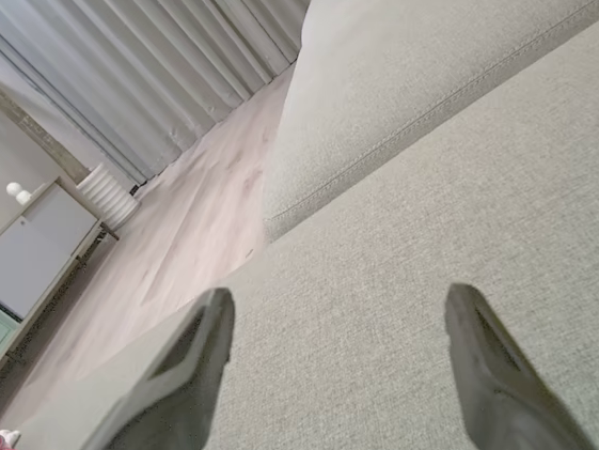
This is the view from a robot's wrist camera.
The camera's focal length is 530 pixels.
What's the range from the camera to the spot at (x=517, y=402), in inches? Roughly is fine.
About 3 in
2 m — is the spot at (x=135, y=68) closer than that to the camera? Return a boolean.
False
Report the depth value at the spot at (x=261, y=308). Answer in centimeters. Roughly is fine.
About 37 cm
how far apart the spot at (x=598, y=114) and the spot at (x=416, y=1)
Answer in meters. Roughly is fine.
About 0.61 m
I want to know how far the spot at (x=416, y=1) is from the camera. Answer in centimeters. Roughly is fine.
About 82 cm
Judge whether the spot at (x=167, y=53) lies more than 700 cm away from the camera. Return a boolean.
False
